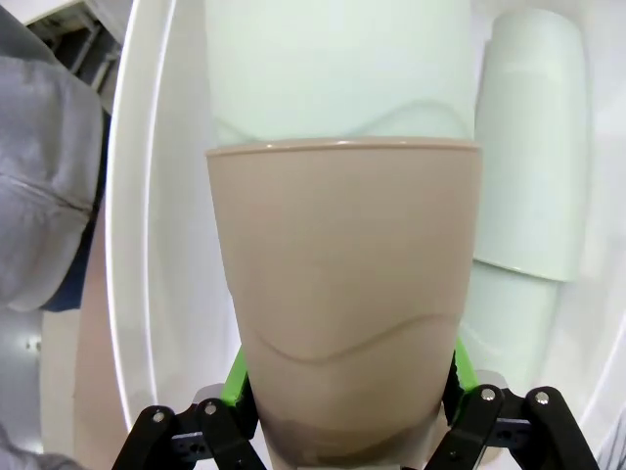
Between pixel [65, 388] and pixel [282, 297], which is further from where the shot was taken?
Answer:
pixel [65, 388]
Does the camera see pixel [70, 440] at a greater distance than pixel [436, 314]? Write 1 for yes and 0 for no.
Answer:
1
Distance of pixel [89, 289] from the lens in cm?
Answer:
approximately 38.4 centimetres
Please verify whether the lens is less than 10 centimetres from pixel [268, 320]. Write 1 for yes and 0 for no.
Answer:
1
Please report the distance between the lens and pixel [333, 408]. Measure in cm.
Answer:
approximately 8.7 centimetres
